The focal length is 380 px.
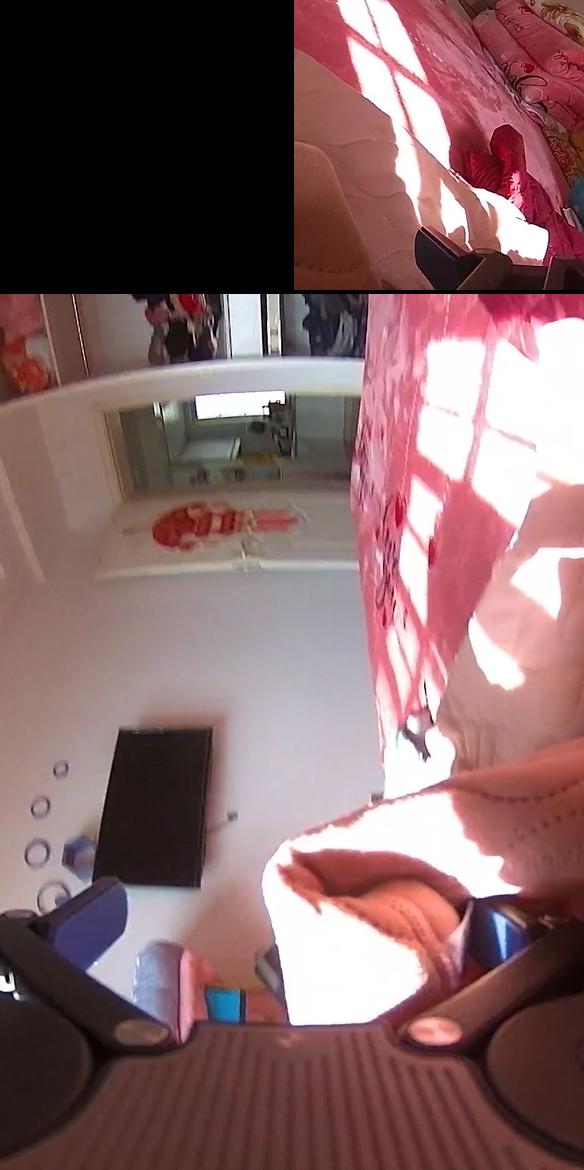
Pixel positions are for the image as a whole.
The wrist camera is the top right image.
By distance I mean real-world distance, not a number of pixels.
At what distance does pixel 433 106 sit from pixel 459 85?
23.1cm

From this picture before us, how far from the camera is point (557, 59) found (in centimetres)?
130.5

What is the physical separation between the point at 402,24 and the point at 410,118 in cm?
30.0

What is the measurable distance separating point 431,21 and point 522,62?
0.59m

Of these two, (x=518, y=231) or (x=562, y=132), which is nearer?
(x=518, y=231)

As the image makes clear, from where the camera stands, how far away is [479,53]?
136.2cm

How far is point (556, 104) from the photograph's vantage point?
1.38m

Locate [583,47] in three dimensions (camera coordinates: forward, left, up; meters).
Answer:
(1.343, -0.584, 0.365)

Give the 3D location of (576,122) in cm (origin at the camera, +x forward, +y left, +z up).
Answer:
(148.2, -58.4, 9.2)

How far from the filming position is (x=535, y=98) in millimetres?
1317

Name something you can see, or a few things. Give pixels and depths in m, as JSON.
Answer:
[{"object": "folded pink quilt", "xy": [547, 65], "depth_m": 1.325}]

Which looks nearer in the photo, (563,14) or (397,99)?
(397,99)

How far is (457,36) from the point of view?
1.16 meters

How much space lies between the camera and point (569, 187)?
121.5 centimetres

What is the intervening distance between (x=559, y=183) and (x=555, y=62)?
0.47 meters

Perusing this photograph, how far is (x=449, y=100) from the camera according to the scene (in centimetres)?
62.8

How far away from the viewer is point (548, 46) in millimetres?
1355

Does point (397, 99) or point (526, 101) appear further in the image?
point (526, 101)
